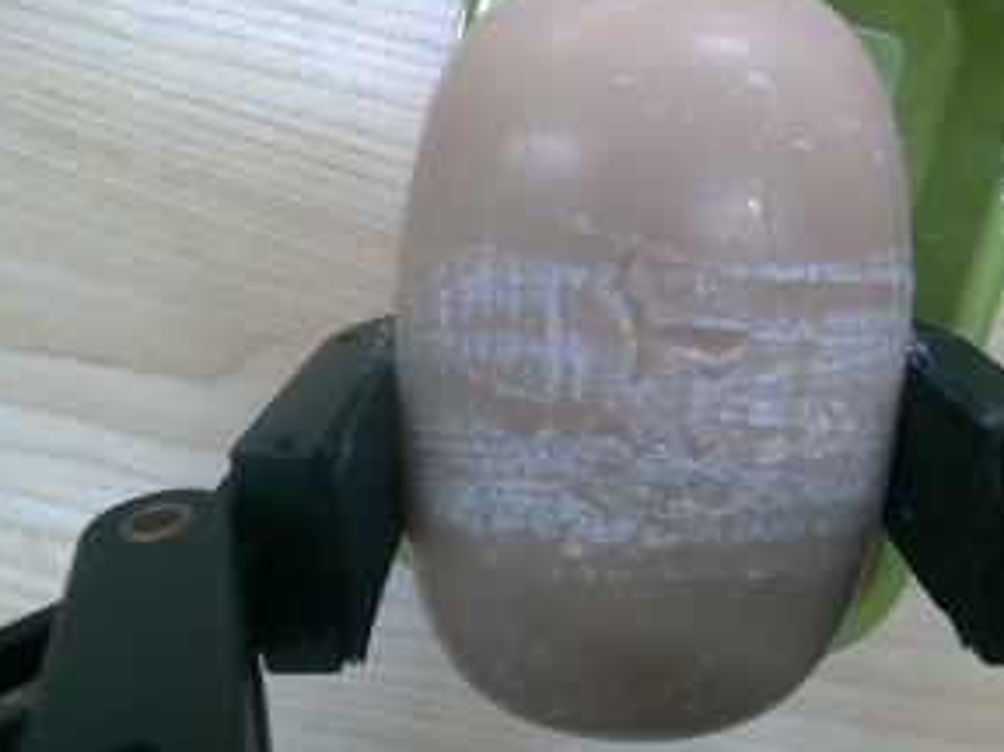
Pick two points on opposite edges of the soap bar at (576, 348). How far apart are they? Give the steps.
Physical size ≈ 4.9 cm
Endpoints: (397, 348), (904, 348)
Size in pixels = 904 - 397 = 507 px
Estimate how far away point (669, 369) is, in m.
0.064
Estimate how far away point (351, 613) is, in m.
0.068
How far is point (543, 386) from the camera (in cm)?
6.5
